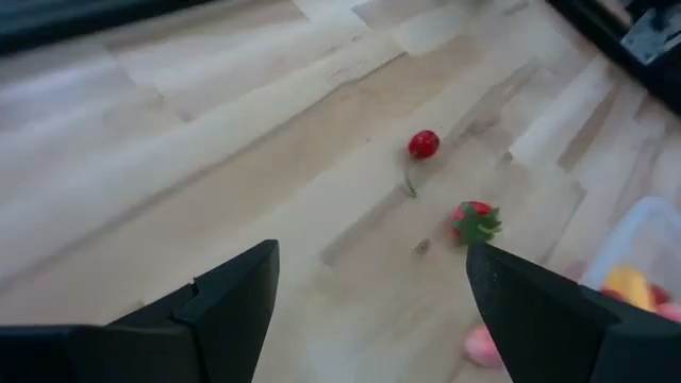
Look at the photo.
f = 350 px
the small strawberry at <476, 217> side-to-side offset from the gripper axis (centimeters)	right by 9
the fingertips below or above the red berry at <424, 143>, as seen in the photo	below
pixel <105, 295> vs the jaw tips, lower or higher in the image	lower
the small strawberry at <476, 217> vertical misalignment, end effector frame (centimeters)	down by 5
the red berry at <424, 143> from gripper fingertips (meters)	0.19
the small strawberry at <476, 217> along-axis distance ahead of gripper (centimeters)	14
